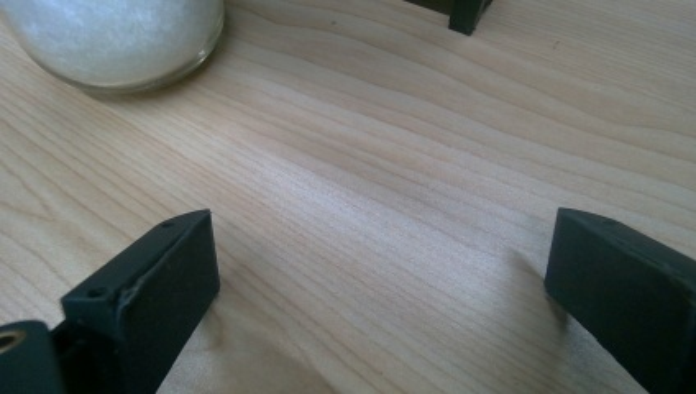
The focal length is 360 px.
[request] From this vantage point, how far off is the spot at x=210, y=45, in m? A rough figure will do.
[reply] 0.10
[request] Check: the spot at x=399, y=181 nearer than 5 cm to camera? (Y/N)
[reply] N.
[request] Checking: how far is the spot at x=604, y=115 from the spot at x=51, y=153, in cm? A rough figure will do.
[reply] 15
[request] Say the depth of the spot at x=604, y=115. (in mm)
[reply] 101
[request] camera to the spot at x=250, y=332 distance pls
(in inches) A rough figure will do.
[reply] 3
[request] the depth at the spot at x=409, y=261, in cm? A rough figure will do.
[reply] 8
